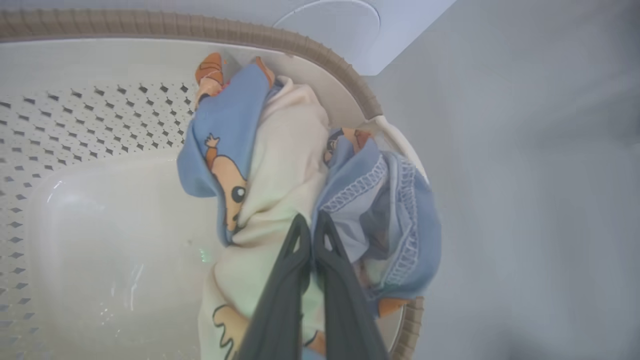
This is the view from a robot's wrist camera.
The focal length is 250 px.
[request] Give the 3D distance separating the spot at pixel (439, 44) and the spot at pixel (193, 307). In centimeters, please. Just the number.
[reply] 56.0
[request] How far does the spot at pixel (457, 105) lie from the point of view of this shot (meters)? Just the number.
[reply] 0.433
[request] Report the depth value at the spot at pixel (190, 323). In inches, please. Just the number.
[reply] 9.5
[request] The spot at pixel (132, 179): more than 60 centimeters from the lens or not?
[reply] no
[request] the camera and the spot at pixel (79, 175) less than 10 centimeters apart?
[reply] no
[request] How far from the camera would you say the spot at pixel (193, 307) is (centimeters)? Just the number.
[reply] 24.6
